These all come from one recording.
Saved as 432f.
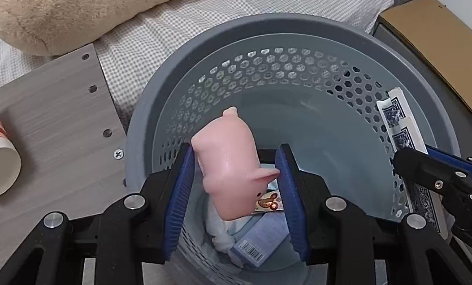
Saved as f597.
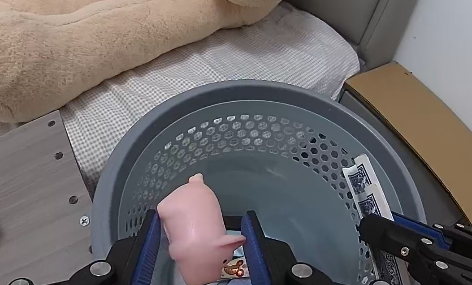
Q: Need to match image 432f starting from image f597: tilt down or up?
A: down
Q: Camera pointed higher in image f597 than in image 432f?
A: yes
